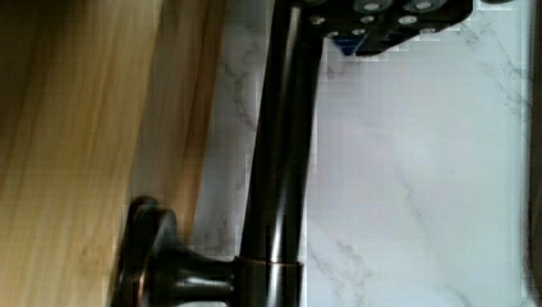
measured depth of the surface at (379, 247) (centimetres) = 23.4
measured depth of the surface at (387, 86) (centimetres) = 24.9
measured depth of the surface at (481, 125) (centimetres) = 24.9
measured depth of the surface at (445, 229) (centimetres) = 23.8
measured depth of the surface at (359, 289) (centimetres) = 22.9
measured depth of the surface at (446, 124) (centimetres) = 24.8
